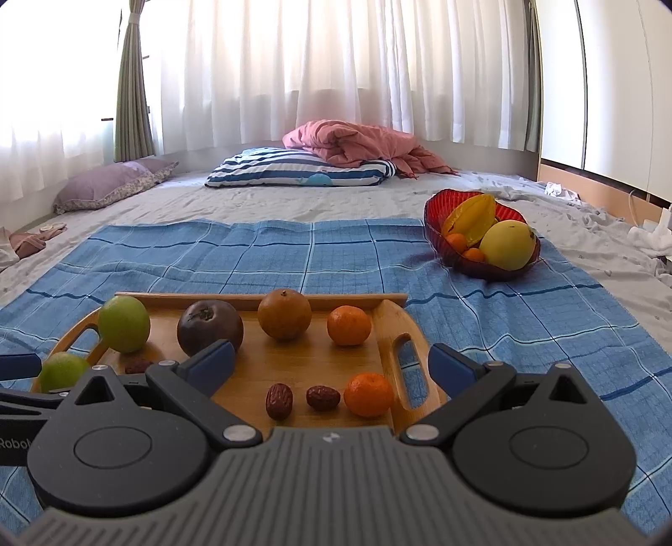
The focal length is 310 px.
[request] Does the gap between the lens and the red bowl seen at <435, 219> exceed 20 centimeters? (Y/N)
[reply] Y
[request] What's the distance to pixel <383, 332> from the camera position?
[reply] 30.7 centimeters
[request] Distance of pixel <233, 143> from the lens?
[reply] 154.6 centimeters
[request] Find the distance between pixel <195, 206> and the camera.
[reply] 87.5 centimeters
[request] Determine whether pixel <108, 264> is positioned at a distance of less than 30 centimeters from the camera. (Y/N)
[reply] N
